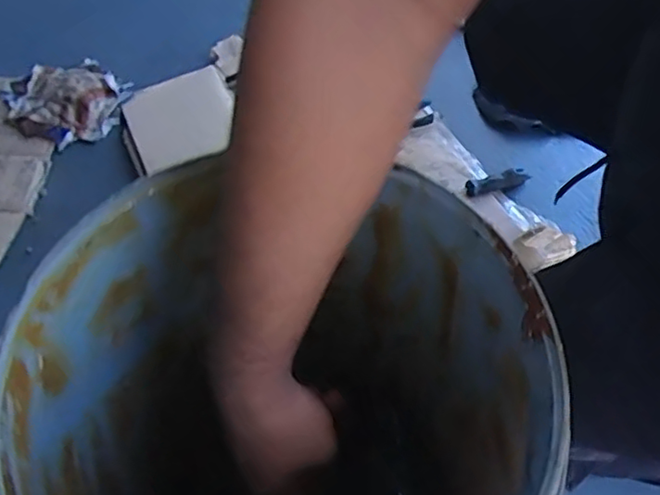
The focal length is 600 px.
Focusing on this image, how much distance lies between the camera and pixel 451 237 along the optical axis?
0.398 meters

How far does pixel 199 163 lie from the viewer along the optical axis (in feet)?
1.315

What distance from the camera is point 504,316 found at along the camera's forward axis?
37.8cm

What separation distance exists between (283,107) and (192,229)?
8.10 inches

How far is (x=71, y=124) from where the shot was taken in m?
0.954

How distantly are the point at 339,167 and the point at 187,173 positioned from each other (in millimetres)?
160

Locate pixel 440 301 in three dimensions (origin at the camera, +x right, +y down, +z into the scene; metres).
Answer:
(0.083, 0.041, 0.448)

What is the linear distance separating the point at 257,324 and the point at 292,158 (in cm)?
10.3

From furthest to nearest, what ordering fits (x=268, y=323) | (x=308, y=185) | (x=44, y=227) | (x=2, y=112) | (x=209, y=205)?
(x=2, y=112) > (x=44, y=227) > (x=209, y=205) > (x=268, y=323) > (x=308, y=185)

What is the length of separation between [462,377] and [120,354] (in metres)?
0.260

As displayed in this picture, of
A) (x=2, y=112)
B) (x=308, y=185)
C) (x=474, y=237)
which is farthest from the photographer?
(x=2, y=112)

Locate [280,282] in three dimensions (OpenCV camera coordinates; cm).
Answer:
(-2.6, 1.8, 31.2)

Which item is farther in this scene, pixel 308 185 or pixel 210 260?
pixel 210 260

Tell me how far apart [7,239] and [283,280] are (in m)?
0.682

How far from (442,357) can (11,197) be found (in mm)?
712

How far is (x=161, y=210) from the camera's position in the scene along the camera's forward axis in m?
0.411

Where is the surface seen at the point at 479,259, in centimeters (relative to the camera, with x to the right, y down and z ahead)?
(9.7, 0.7, 38.4)

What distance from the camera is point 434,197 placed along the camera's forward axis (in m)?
0.389

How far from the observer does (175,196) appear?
41.0 cm

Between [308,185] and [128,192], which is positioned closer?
[308,185]

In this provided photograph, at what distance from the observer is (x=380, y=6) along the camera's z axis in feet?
0.794

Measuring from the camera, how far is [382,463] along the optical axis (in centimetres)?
61.7

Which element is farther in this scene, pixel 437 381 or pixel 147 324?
pixel 437 381
